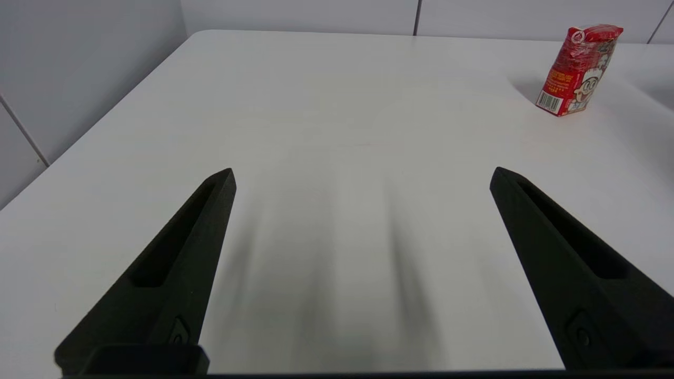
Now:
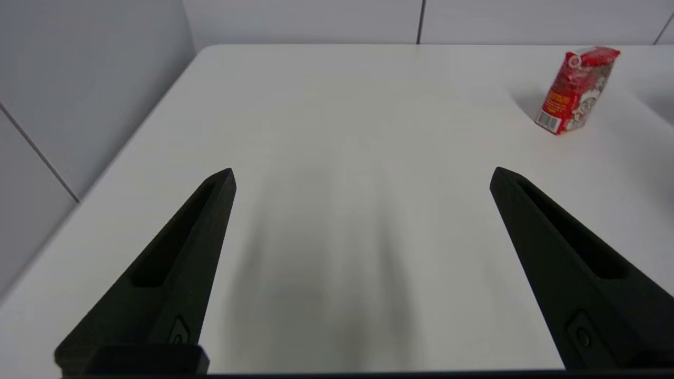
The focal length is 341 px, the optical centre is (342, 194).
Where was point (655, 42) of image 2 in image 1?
[649, 40]
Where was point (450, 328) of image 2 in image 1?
[455, 296]
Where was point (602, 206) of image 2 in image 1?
[609, 181]
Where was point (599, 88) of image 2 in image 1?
[601, 67]
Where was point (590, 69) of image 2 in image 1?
[593, 45]
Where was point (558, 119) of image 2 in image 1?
[560, 99]
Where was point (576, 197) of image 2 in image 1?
[582, 172]
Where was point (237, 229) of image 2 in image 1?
hidden
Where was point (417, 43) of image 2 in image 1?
[415, 34]
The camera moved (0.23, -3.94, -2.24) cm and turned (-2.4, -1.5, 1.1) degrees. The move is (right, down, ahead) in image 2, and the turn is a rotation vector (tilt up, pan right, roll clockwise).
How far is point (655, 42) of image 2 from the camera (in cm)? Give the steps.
In image 1: (649, 40)
Lens distortion: small
Without the rotation = (649, 40) rotated by (2.4, 1.5, -1.1) degrees = (669, 12)
Parallax in y = 12 - 42 = -30 px
Pixels from centre = 12 - 194 = -182 px
Depth = (focal length * move down - pixels from centre * move ahead) / parallax = (341 * (-3.94) - (-182) * (-2.24)) / (-30) = (-1343.54 - 407.68) / (-30) = -1751.22 / (-30) = 58.4 cm
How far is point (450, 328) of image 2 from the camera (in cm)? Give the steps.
In image 1: (455, 296)
Lens distortion: small
Without the rotation = (455, 296) rotated by (2.4, 1.5, -1.1) degrees = (465, 279)
Parallax in y = 279 - 328 = -49 px
Pixels from centre = 279 - 194 = 85 px
Depth = (focal length * move down - pixels from centre * move ahead) / parallax = (341 * (-3.94) - 85 * (-2.24)) / (-49) = (-1343.54 - (-190.4)) / (-49) = -1153.14 / (-49) = 23.5 cm
